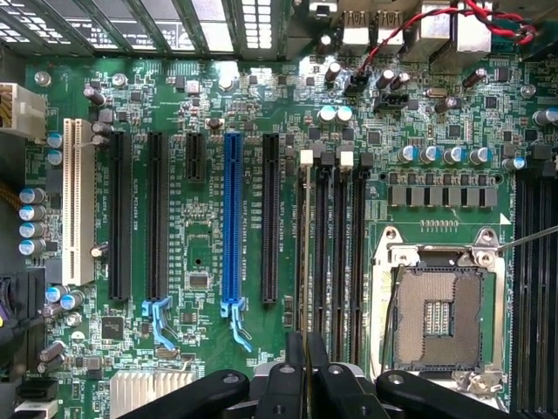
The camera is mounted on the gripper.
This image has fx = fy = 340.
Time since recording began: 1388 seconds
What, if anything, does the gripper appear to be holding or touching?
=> A thin, flat strip seen edge-on
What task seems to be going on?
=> A gripper seems to be working on a computer motherboard, possibly fitting a part into a slot.
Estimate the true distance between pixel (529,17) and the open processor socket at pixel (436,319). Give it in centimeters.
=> 16.9 centimetres
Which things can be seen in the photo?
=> Green motherboard, expansion slots, memory slots, processor socket, capacitors, red wires, black gripper
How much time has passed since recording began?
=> 1388 seconds
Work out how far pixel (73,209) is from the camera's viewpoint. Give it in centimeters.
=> 17.7 centimetres
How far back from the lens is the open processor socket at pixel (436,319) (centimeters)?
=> 19.5 centimetres
